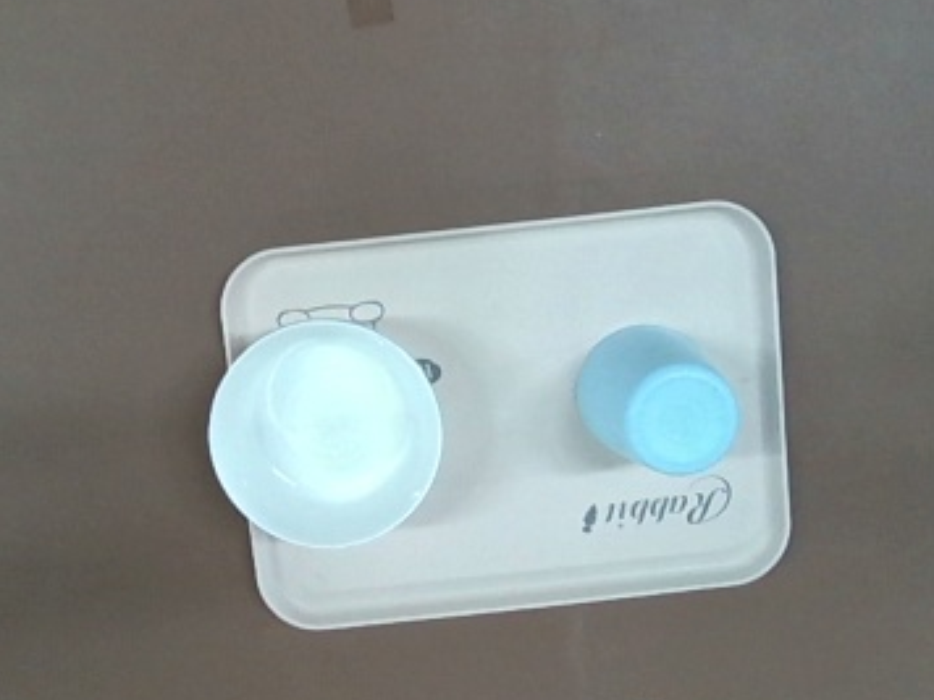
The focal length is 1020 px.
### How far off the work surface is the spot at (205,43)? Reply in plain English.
Measured up from the work surface, the spot at (205,43) is at 0.0 in.

